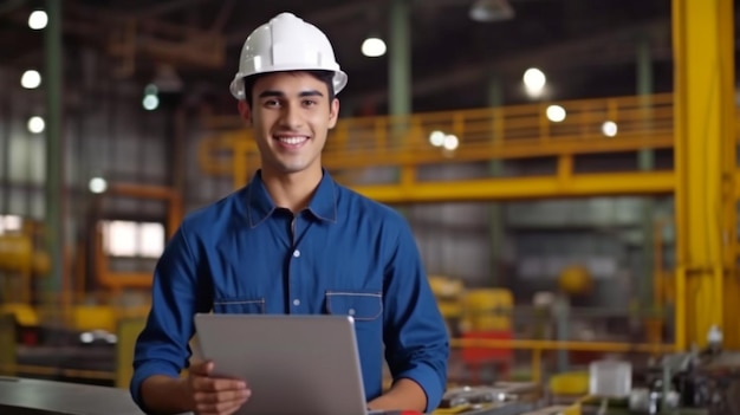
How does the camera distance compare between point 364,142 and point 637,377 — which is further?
point 364,142

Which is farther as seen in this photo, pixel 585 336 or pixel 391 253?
pixel 585 336

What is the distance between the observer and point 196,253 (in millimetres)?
2400

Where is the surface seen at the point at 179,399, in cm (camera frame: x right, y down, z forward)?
(-43, 43, 218)

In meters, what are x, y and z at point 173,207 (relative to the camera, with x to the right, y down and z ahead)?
(-5.45, 0.00, 26.84)

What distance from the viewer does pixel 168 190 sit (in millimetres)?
26531

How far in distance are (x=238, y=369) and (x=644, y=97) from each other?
17.4 metres

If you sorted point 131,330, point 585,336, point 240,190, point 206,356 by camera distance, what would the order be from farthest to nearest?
1. point 585,336
2. point 131,330
3. point 240,190
4. point 206,356

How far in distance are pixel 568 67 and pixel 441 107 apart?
152 inches

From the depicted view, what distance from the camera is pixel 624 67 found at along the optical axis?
24766 millimetres

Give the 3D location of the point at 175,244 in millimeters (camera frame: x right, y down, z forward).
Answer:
(-485, 91, 2418)

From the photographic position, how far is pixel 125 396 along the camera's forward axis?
3117 millimetres

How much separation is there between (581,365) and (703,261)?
294 inches

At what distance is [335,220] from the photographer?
7.91 ft

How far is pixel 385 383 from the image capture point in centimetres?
714

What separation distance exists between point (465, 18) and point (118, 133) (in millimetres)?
10158

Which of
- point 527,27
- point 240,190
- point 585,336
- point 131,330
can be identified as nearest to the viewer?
point 240,190

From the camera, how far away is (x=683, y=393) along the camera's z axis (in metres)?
5.89

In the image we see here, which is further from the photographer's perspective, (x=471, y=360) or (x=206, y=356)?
(x=471, y=360)

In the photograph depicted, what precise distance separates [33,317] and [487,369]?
7505mm

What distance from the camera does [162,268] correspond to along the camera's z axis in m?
2.41

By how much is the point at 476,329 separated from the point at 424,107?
10.5 m

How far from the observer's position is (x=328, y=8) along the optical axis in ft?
70.7
